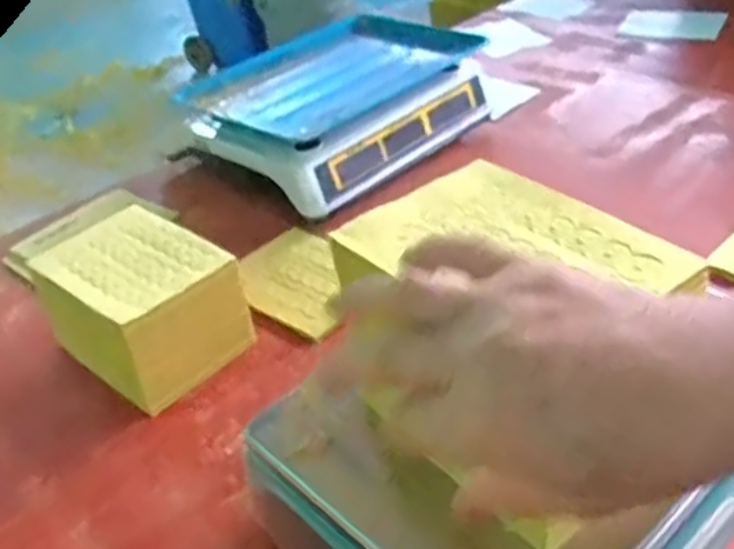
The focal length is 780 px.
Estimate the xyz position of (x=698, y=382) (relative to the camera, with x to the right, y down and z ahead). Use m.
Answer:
(0.103, 0.034, 0.241)

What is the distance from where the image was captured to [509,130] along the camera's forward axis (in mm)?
962

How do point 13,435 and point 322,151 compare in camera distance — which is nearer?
point 13,435

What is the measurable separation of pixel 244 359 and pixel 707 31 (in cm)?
85.6

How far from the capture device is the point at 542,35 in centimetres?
120.9

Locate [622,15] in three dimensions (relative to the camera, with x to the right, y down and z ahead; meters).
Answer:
(0.400, -0.405, 1.221)

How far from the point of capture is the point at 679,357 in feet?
0.802

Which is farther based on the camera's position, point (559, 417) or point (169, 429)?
point (169, 429)

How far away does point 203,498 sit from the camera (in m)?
0.566

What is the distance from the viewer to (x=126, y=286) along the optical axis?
640 millimetres

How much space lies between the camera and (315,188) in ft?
2.672

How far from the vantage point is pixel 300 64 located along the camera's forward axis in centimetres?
97.0

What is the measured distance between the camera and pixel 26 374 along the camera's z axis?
2.347ft

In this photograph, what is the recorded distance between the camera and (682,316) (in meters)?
0.255

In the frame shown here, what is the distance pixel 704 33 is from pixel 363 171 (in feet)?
1.997

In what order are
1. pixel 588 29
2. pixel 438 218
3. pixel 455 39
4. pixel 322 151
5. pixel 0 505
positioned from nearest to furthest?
pixel 438 218 → pixel 0 505 → pixel 322 151 → pixel 455 39 → pixel 588 29

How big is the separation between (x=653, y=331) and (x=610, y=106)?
2.611 feet

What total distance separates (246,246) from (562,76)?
52.8cm

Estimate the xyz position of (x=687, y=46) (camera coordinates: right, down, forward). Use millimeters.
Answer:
(463, -330, 1125)

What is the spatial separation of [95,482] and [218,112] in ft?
1.419

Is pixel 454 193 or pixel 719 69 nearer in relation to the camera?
pixel 454 193

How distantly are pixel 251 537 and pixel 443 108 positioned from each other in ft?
1.834

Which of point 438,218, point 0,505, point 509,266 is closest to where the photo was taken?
point 509,266
